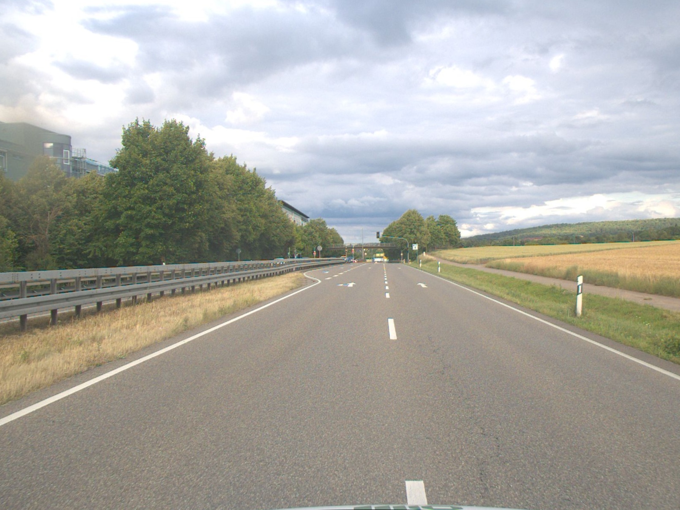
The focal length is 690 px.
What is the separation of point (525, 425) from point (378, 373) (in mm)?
2940

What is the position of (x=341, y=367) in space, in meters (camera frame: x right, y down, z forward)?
(0.02, 1.44, 9.30)

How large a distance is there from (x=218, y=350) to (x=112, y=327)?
439 centimetres

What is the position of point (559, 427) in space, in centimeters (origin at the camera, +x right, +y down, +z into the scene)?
(199, 148, 612)

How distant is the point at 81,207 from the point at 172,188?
1628cm

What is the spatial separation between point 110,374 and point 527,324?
369 inches

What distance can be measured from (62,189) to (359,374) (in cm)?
6013

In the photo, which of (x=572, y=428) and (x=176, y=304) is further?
(x=176, y=304)

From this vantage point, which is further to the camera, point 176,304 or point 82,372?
point 176,304

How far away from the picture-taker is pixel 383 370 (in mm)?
8932

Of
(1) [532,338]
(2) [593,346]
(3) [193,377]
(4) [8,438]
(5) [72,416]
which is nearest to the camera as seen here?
(4) [8,438]

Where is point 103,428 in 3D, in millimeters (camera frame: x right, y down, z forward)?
(-2050, 1433, 6071)

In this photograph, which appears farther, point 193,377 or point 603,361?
point 603,361

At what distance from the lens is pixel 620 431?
5862 mm

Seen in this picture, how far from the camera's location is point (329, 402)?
710 cm

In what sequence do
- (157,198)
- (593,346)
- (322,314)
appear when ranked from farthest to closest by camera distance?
(157,198) > (322,314) > (593,346)

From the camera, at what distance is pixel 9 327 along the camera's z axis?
48.5 feet

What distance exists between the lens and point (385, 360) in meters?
9.86

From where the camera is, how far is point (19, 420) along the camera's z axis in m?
6.37

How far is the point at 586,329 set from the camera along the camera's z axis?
1390 centimetres

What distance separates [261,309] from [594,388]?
12239mm

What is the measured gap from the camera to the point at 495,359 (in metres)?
9.97

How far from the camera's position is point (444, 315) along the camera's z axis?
56.1 ft
